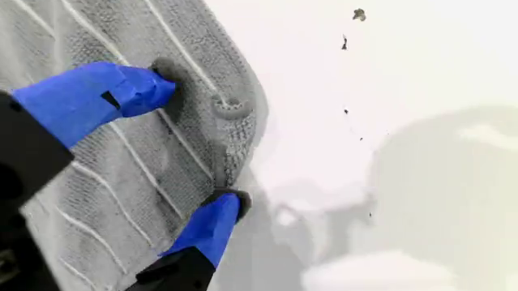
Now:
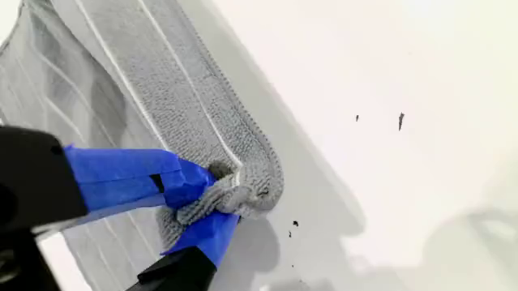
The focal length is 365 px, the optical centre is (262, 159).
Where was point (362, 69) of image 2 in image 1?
out of view
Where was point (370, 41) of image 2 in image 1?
out of view
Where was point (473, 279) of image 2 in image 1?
out of view
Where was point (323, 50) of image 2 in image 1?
out of view
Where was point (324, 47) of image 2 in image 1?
out of view
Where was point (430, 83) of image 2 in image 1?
out of view
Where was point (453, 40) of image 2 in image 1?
out of view
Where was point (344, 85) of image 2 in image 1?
out of view
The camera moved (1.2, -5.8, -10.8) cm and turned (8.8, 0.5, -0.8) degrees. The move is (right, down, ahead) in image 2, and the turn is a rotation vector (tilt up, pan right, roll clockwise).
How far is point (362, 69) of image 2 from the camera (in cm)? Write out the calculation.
Same point in image 1: out of view, so can't triangulate
Depth ≈ 19.0 cm
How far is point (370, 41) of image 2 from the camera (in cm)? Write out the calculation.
Same point in image 1: out of view, so can't triangulate
Depth ≈ 18.6 cm
